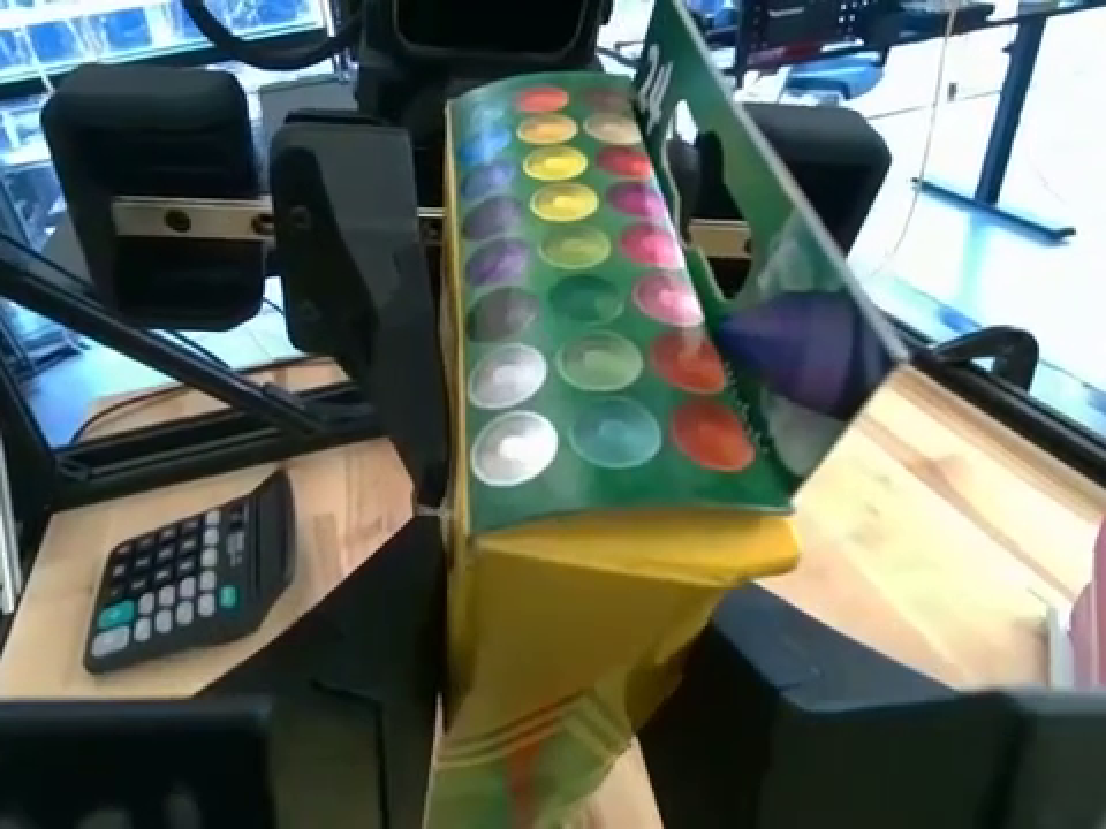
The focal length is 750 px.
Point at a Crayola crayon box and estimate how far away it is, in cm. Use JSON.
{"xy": [660, 399], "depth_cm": 7.5}
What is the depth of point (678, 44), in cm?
9.9
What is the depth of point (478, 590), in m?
0.070
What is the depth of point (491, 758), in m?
0.089
